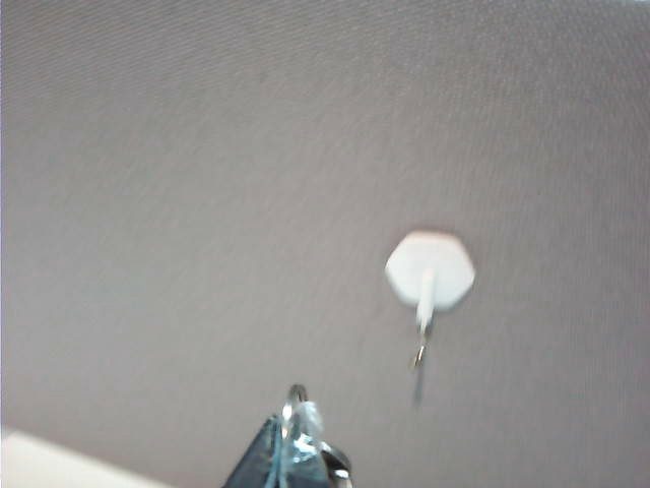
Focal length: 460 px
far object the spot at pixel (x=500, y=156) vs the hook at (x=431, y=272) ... The hook at (x=431, y=272).
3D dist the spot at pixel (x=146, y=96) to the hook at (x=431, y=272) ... 4.8 inches.
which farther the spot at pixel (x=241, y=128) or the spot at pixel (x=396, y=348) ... The spot at pixel (x=396, y=348).
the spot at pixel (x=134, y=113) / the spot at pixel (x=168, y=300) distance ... 3.6 inches.
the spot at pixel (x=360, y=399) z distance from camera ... 8.6 inches.
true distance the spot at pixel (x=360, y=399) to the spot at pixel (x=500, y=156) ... 5.2 inches.
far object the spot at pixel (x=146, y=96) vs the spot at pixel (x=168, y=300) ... The spot at pixel (x=168, y=300).
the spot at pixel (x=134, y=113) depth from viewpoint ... 6.9 inches.
